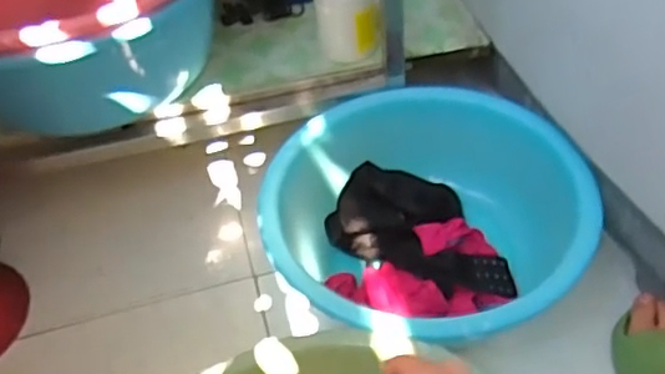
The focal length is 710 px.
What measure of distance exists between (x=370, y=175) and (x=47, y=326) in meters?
0.448

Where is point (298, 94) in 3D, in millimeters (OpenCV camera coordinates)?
(-46, -123, 941)

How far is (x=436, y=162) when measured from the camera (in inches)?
36.03

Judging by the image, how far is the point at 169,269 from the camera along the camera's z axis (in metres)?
0.940

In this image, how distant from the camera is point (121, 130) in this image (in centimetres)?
91.3

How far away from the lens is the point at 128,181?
1058 millimetres

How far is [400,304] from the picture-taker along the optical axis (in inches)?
31.08

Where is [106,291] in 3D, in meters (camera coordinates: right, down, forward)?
(-0.295, 0.136, 0.922)

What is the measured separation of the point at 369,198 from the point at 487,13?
0.298 m

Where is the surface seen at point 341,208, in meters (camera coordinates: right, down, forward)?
(0.011, 0.027, 0.870)

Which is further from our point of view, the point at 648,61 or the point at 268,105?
the point at 268,105

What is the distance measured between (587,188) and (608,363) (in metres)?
0.195

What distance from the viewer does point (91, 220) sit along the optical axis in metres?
1.021

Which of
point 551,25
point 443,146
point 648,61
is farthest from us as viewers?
point 443,146

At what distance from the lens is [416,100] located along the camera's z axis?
893mm

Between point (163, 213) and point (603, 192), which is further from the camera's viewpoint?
point (163, 213)

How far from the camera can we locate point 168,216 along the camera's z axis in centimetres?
100.7

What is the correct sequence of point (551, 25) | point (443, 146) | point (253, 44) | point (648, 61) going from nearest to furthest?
1. point (648, 61)
2. point (551, 25)
3. point (443, 146)
4. point (253, 44)

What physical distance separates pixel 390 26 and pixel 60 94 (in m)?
0.418

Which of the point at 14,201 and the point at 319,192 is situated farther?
the point at 14,201

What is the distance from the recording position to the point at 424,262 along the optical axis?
82.4cm

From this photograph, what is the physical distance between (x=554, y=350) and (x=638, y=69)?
1.119 feet

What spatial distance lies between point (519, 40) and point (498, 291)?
1.002 feet
